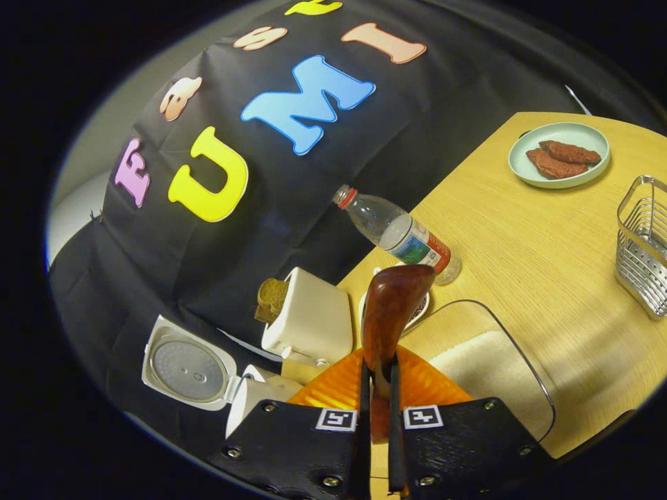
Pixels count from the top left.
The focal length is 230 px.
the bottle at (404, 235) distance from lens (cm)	26.9
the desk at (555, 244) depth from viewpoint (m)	0.181
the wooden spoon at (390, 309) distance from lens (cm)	8.8
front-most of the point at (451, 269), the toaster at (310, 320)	point at (451, 269)
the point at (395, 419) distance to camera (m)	0.060
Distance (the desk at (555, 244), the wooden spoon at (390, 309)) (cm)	27.7
